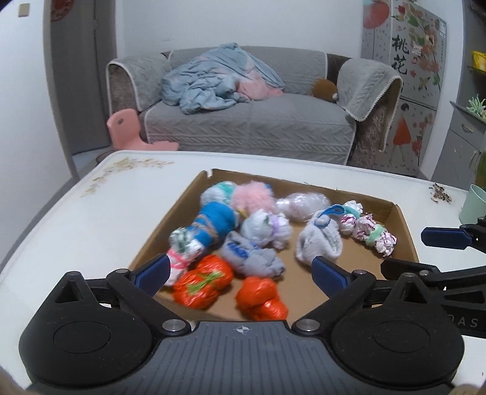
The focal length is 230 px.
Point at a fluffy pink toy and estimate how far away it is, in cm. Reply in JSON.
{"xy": [252, 196], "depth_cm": 30.9}
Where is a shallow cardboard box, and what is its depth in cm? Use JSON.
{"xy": [299, 292], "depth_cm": 24.8}
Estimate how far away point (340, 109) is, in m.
1.16
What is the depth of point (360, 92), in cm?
93.2
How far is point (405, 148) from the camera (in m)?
1.25
